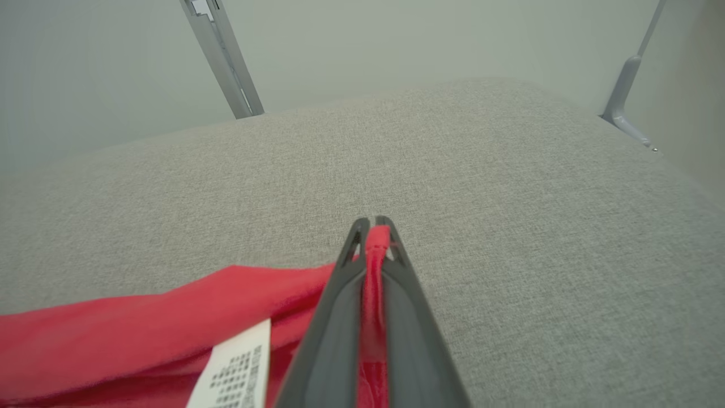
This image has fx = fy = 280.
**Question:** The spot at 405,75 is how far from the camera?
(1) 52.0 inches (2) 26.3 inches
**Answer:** 2

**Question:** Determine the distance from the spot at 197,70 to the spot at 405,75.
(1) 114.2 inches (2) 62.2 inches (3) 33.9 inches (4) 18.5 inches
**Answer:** 4

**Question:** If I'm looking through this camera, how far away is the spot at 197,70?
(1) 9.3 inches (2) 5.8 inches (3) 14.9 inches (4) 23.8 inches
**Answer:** 4

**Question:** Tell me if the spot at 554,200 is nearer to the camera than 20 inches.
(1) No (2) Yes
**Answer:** 2

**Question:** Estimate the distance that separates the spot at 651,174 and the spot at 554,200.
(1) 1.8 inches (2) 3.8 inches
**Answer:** 2

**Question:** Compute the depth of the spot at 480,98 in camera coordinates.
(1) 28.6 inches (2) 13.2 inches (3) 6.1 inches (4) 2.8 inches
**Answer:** 2

